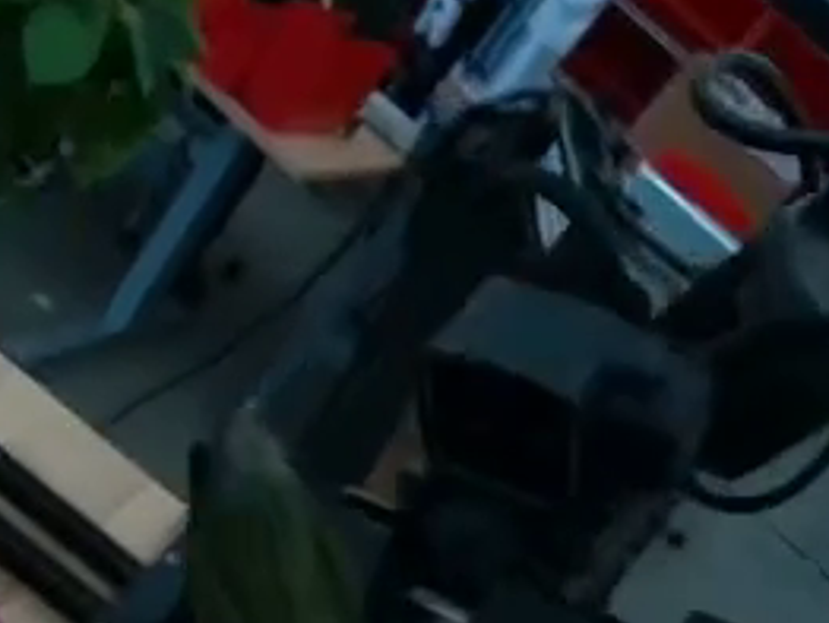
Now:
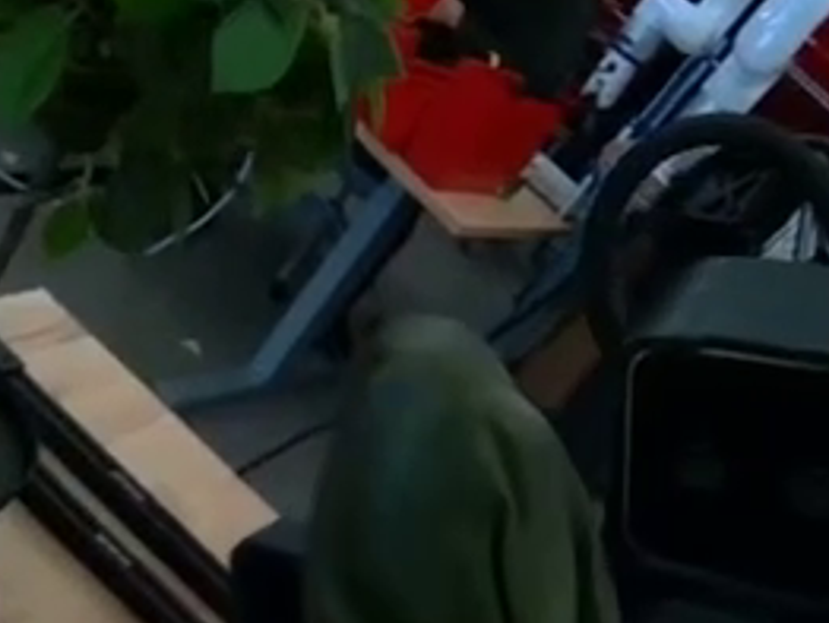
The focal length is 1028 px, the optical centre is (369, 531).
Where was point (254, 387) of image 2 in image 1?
[110, 336]
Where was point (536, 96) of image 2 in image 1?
[368, 35]
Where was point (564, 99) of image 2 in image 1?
[397, 37]
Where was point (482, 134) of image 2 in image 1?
[317, 75]
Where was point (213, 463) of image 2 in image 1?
[71, 420]
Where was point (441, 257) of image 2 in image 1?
[289, 198]
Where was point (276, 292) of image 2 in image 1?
[125, 241]
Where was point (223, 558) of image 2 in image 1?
[82, 506]
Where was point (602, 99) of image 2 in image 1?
[433, 38]
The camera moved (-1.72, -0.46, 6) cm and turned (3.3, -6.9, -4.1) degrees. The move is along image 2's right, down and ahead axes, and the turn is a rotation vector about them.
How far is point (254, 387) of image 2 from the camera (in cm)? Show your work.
In image 1: (110, 336)
Lens distortion: small
Corrected for the turn = (110, 336) rotated by (-3.3, 6.9, 4.1) degrees = (252, 387)
Parallax in x = 252 - 254 = -2 px, too small to triangulate
Depth by eye ≈ 256.3 cm
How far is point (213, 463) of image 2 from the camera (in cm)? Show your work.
In image 1: (71, 420)
Lens distortion: small
Corrected for the turn = (71, 420) rotated by (-3.3, 6.9, 4.1) degrees = (209, 466)
Parallax in x = 209 - 213 = -4 px, too small to triangulate
Depth by eye ≈ 81.3 cm
